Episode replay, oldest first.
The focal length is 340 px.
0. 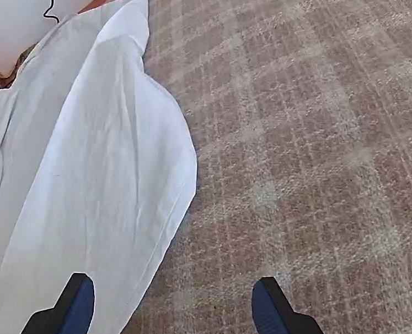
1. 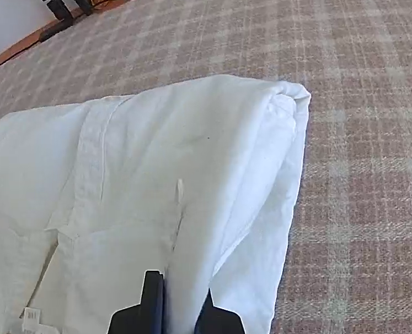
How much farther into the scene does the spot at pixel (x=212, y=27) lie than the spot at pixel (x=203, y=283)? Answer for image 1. ~19.9 cm
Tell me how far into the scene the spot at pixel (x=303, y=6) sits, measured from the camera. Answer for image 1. ~28.0 cm
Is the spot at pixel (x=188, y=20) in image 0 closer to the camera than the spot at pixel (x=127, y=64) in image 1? yes
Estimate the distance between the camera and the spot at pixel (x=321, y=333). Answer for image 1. ~13.8 cm
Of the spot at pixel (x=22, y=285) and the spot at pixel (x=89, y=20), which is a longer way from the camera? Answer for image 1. the spot at pixel (x=89, y=20)
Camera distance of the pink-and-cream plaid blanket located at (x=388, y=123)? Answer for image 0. ~13.5 cm
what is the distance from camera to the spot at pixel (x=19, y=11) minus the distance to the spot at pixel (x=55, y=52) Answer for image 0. ~10.2 cm
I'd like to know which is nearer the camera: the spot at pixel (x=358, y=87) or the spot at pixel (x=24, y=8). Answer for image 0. the spot at pixel (x=358, y=87)
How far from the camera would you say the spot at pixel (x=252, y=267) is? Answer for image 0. ~13.9 cm
